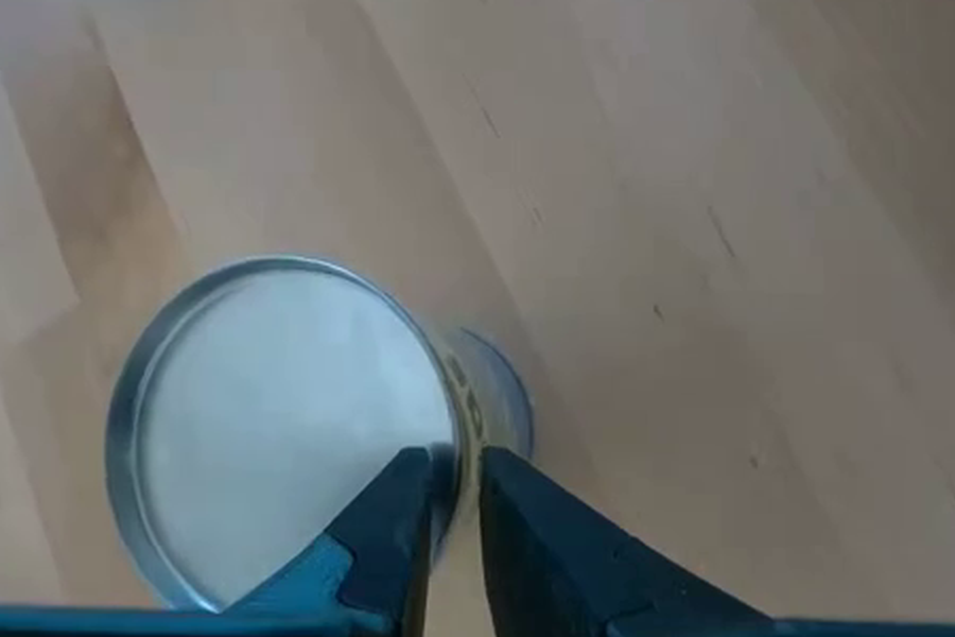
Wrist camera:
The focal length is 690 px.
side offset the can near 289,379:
2.7 cm left.
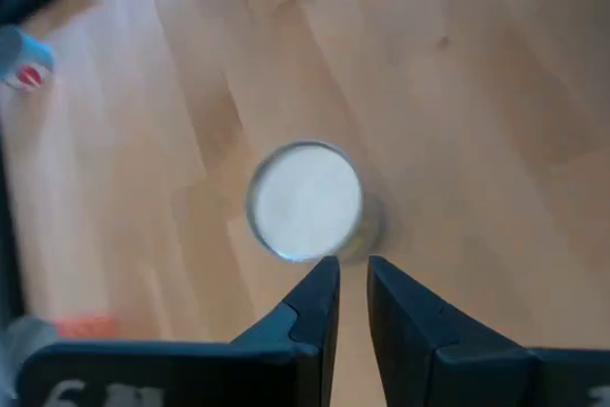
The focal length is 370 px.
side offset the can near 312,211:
1.3 cm left.
